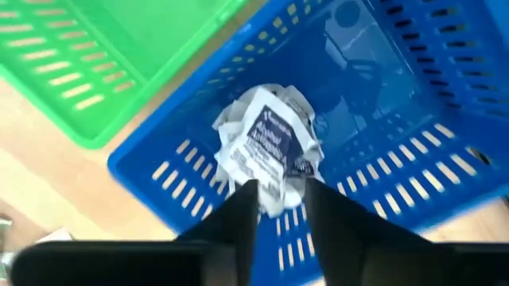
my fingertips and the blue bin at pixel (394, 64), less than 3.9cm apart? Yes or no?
no
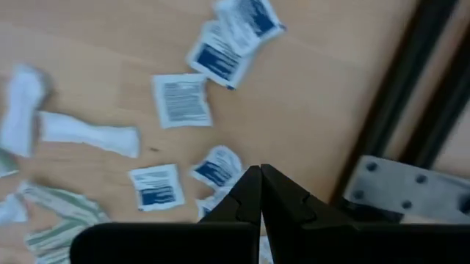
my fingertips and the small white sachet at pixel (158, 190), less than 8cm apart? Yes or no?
no
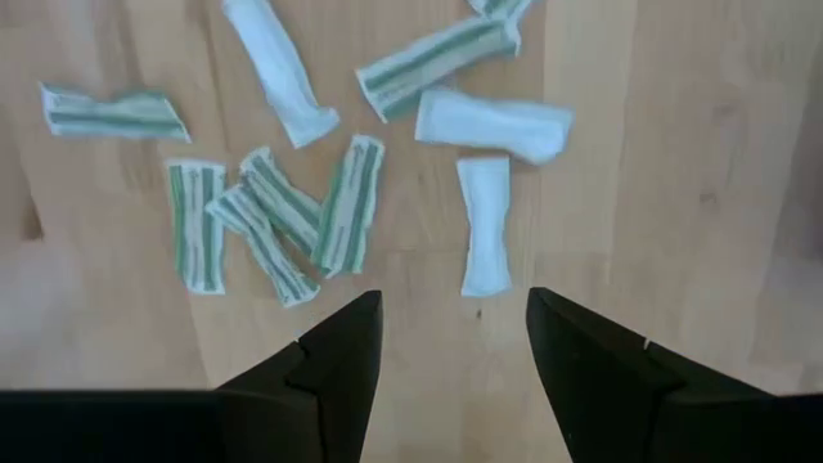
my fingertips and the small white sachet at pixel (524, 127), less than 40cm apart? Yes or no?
yes
